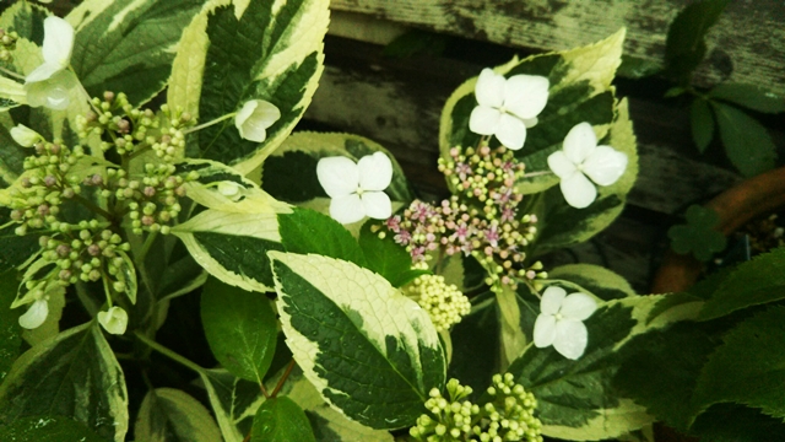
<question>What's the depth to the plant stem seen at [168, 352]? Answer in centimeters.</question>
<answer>around 46.3 cm</answer>
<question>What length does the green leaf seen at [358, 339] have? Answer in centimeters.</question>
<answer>around 9.9 cm</answer>
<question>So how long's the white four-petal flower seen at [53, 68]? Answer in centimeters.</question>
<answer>around 3.9 cm</answer>
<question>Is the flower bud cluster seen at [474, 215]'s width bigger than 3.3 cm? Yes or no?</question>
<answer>yes</answer>
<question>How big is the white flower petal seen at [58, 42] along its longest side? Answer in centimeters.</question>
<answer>around 2.3 cm</answer>
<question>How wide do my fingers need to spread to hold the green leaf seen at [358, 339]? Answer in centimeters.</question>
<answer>around 5.8 cm</answer>
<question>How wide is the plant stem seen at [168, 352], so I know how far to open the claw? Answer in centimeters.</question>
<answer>around 0.4 cm</answer>
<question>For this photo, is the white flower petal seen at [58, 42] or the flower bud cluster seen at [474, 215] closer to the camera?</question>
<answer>the white flower petal</answer>
